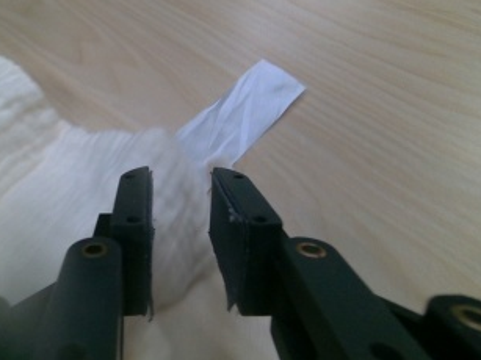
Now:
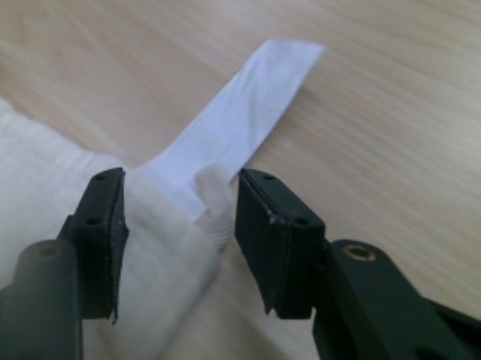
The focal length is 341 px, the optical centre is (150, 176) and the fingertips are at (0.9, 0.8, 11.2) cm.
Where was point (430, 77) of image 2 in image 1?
[432, 81]
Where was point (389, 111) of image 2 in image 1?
[391, 110]
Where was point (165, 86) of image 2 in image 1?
[198, 94]
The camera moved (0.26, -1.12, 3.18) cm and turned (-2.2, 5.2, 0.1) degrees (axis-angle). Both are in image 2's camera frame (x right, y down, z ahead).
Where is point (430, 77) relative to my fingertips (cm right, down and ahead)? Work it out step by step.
Same point in image 1: (432, 81)
Lens distortion: small
Without the rotation = (432, 81) rotated by (2.2, -5.2, -0.1) degrees = (386, 73)
Shift in x = 386 - 430 = -44 px
Pixels from centre = 386 - 150 = 236 px
Depth = (focal length × move right - pixels from centre × move ahead) / shift = (341 × 0.26 - 236 × 3.18) / (-44) = (88.66 - 750.48) / (-44) = -661.82 / (-44) = 15.0 cm
Right of the camera = (x - centre x) × depth / focal length = (430 - 150) × 15.0 / 341 = 12.3 cm
Down from the camera = (y - centre y) × depth / focal length = (77 - 176) × 15.0 / 341 = -4.4 cm
From the fingertips = (right, down, depth) - fingertips = (12.3, -4.4, 15.0) - (0.9, 0.8, 11.2) = (11.4, -5.2, 3.8) cm
Between the fingers? no
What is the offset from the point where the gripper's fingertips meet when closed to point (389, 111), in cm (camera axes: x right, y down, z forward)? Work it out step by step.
Same point in image 1: (391, 110)
Lens distortion: small
Without the rotation = (391, 110) rotated by (2.2, -5.2, -0.1) degrees = (349, 100)
Shift in x = 349 - 389 = -40 px
Pixels from centre = 349 - 150 = 199 px
Depth = (focal length × move right - pixels from centre × move ahead) / shift = (341 × 0.26 - 199 × 3.18) / (-40) = (88.66 - 632.82) / (-40) = -544.16 / (-40) = 13.6 cm
Right of the camera = (x - centre x) × depth / focal length = (389 - 150) × 13.6 / 341 = 9.5 cm
Down from the camera = (y - centre y) × depth / focal length = (111 - 176) × 13.6 / 341 = -2.6 cm
From the fingertips = (right, down, depth) - fingertips = (9.5, -2.6, 13.6) - (0.9, 0.8, 11.2) = (8.6, -3.4, 2.4) cm
Between the fingers? no
